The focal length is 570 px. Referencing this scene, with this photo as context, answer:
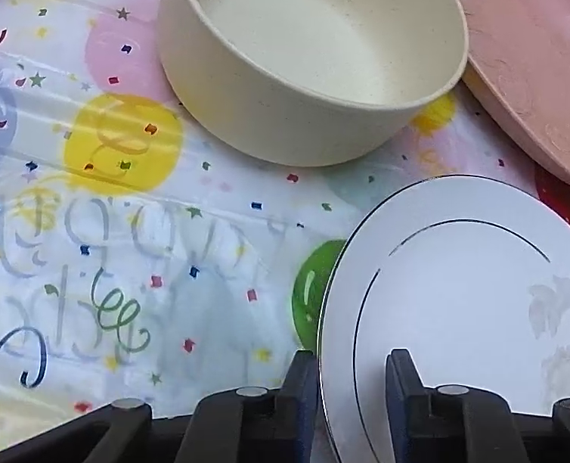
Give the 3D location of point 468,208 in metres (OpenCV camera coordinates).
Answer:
(0.065, -0.008, 0.196)

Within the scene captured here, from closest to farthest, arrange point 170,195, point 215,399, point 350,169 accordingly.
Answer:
point 215,399, point 170,195, point 350,169

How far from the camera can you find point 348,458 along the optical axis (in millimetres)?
150

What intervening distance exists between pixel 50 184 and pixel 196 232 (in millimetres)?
52

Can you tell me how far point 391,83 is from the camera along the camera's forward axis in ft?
0.755

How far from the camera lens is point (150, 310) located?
173mm

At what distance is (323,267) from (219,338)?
4.6 centimetres

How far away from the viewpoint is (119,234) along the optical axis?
0.585 feet

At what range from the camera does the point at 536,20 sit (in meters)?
0.309

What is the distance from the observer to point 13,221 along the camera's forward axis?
0.547 ft

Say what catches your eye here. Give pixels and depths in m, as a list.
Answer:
- cream bowl [313, 26]: 0.244 m

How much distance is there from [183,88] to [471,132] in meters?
0.139

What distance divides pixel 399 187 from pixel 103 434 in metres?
0.164

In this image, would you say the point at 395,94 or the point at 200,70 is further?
the point at 395,94

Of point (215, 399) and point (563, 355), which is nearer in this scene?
point (215, 399)

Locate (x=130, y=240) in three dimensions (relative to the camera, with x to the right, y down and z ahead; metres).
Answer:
(-0.050, 0.003, 0.179)

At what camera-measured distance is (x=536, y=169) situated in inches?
10.28

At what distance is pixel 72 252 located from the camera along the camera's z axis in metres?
0.170
